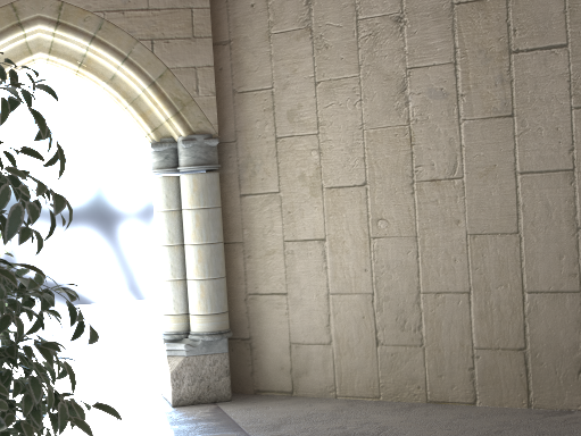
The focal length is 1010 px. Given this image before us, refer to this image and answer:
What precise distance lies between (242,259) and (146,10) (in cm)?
174

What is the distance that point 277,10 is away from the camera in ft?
21.7

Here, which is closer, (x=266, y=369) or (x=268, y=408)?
(x=268, y=408)

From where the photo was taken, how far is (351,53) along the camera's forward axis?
20.9 ft

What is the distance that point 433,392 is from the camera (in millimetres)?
6176

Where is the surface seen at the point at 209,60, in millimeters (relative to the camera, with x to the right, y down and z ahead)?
(-528, -1020, 6600)

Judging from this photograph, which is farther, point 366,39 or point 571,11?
point 366,39

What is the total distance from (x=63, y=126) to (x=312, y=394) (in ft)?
10.5

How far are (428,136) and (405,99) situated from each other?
27cm

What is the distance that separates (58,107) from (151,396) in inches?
104

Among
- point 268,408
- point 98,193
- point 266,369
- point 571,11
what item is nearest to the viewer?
point 571,11

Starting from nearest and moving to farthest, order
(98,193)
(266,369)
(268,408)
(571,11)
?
(571,11), (268,408), (266,369), (98,193)

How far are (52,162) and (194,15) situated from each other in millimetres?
4536

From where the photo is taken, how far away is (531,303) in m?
5.87

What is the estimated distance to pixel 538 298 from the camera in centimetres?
585

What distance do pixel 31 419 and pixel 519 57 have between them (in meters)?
4.41

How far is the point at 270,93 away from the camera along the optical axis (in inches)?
262

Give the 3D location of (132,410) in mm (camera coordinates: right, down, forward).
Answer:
(-1030, 1257, 6459)

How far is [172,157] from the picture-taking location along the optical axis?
6.66 metres

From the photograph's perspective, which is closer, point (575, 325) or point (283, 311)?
point (575, 325)

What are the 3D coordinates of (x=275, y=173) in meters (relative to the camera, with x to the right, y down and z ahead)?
(-0.10, -0.29, 6.66)

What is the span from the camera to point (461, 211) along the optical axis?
19.9 ft

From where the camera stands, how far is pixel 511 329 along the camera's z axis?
5927mm
